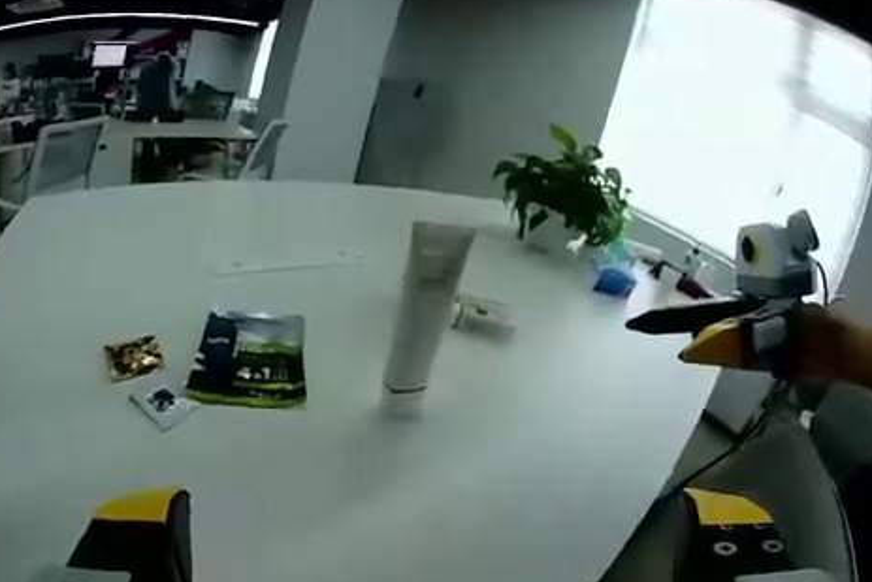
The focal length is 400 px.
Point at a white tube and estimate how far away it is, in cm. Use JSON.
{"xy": [437, 253], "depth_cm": 30.2}
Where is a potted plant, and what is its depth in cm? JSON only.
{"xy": [567, 196], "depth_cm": 99.2}
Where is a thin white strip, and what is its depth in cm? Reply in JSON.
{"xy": [194, 17], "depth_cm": 377.9}
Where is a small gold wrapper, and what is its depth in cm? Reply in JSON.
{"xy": [136, 356], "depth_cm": 32.2}
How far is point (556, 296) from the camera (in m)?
0.801
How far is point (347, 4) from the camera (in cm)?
224.9
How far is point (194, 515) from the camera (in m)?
0.218
